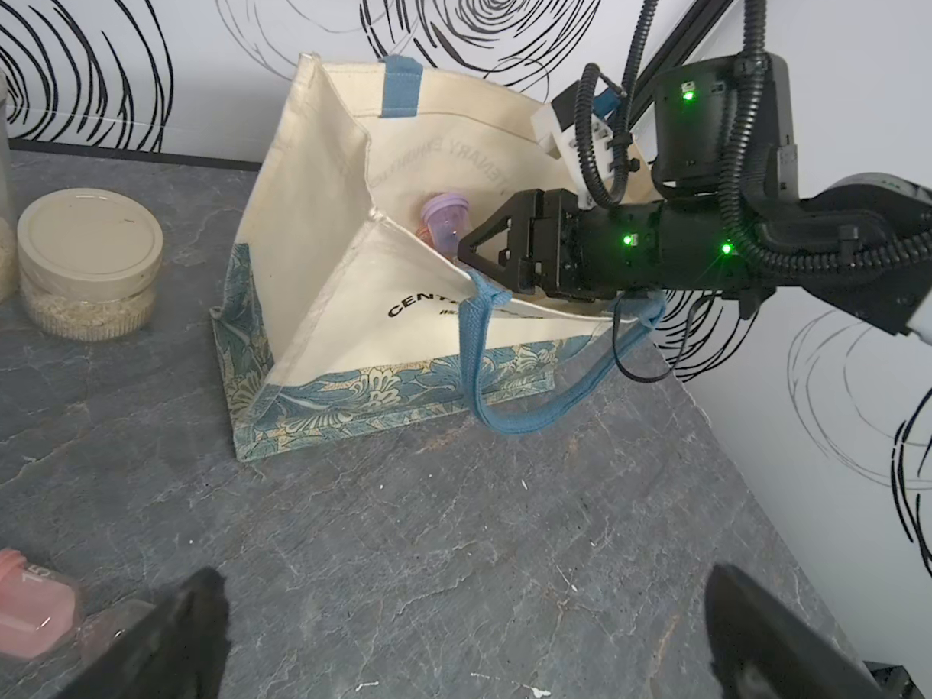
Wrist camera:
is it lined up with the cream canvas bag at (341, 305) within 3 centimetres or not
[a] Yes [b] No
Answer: b
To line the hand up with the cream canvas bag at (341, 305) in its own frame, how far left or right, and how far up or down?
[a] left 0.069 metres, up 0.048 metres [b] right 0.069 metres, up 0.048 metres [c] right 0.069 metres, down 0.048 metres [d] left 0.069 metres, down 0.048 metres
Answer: d
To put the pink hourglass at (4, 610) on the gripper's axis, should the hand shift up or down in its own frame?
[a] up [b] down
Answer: b
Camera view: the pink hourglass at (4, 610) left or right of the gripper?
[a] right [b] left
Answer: b
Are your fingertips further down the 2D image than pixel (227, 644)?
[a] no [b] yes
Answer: a
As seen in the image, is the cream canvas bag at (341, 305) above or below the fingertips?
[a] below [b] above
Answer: b
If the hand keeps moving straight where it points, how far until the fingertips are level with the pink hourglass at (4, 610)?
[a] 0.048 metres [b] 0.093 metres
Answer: b
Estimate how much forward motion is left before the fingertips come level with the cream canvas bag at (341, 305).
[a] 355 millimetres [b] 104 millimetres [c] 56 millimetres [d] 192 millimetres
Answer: d
